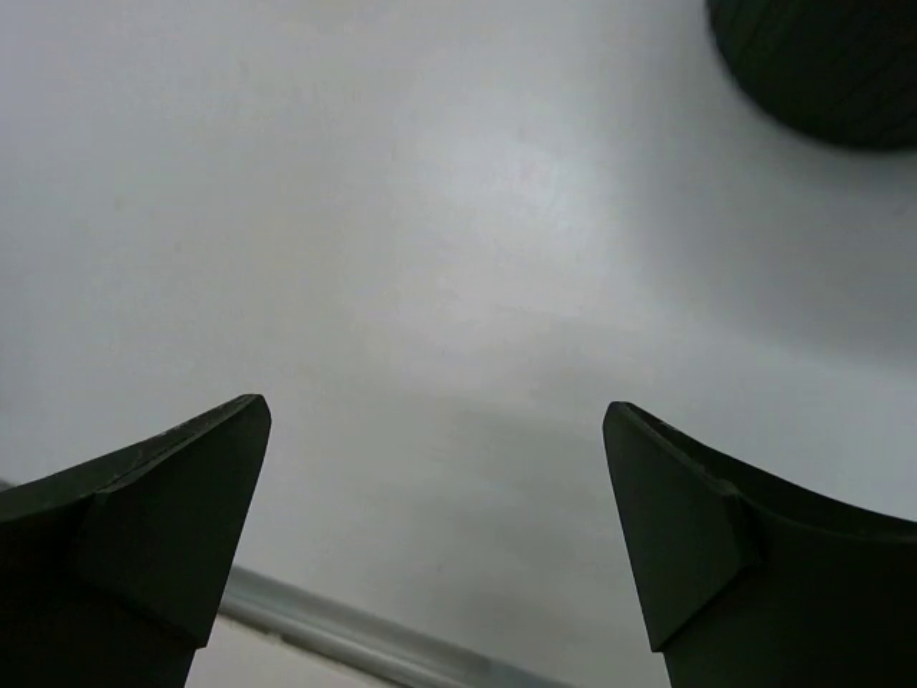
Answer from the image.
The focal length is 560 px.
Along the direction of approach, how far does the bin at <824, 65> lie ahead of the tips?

171 millimeters

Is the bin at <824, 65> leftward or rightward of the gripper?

right

